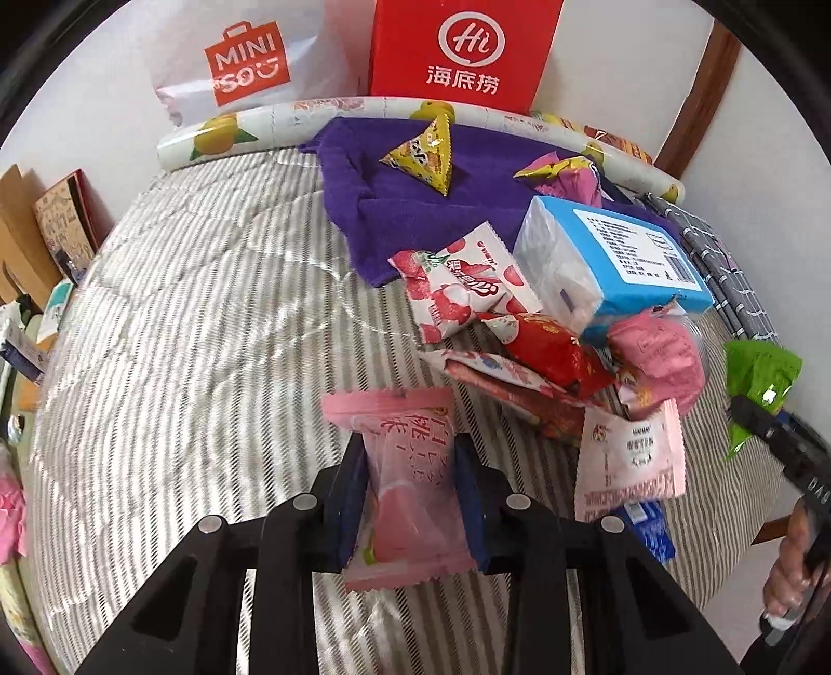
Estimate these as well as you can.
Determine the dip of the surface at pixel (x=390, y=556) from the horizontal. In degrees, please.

21 deg

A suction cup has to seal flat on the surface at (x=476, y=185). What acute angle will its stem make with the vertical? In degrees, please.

1 deg

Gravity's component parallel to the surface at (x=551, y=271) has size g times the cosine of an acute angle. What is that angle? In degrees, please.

1 deg

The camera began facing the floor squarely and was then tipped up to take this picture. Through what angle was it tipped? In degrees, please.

37 deg

